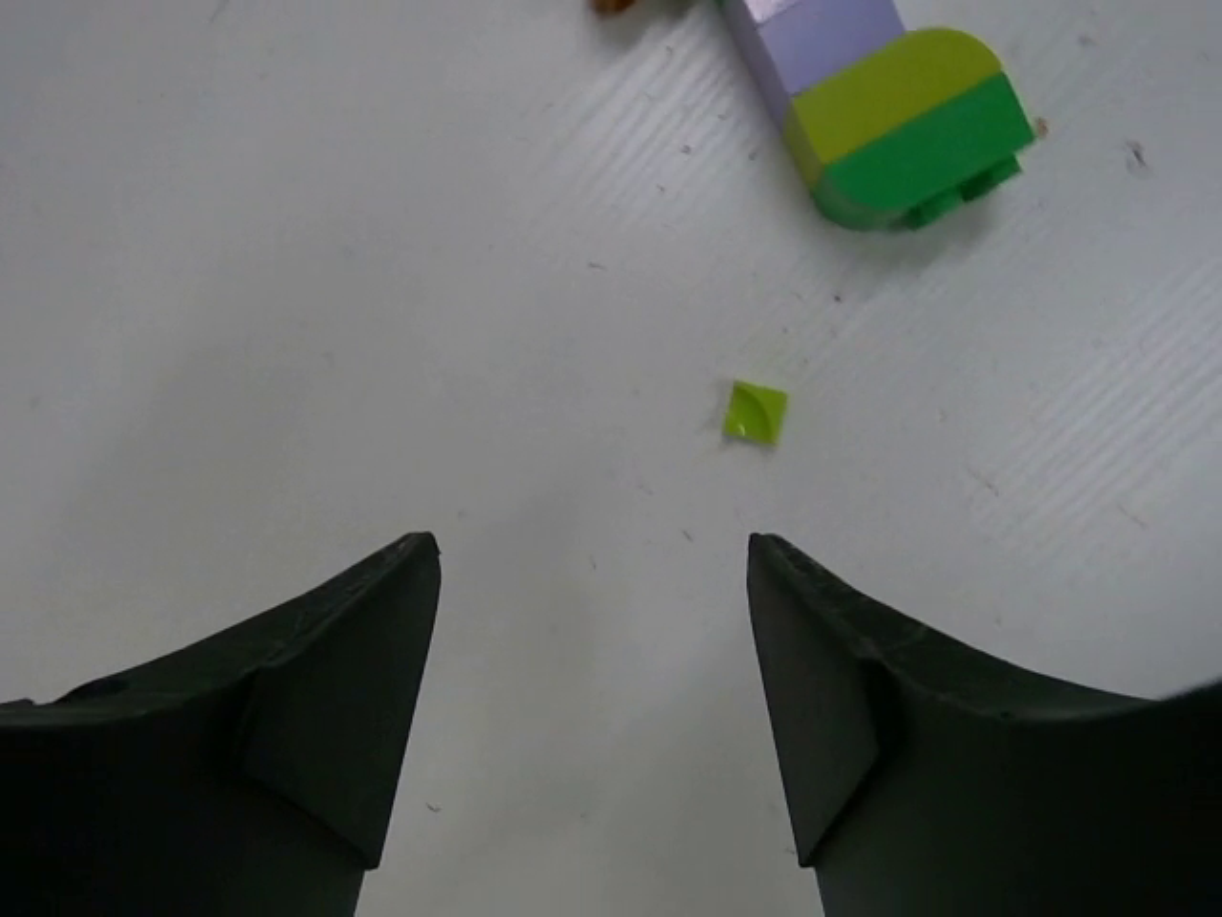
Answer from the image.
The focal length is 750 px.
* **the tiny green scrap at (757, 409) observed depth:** 0.221 meters
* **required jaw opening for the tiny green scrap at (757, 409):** 0.016 meters
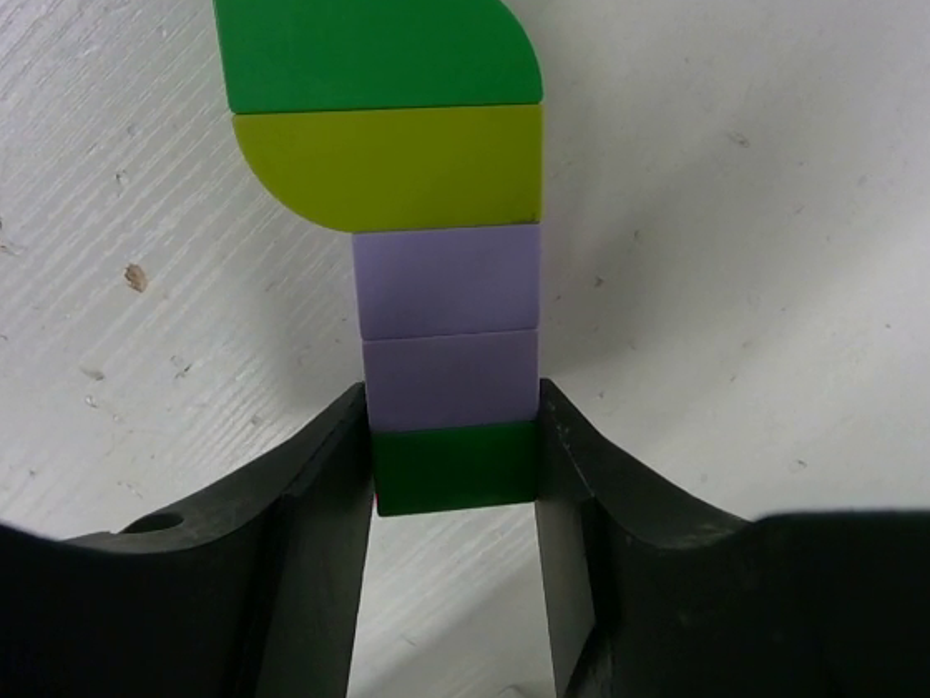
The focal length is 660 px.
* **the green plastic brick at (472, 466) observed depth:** 0.127 meters
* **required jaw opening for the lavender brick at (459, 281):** 0.018 meters
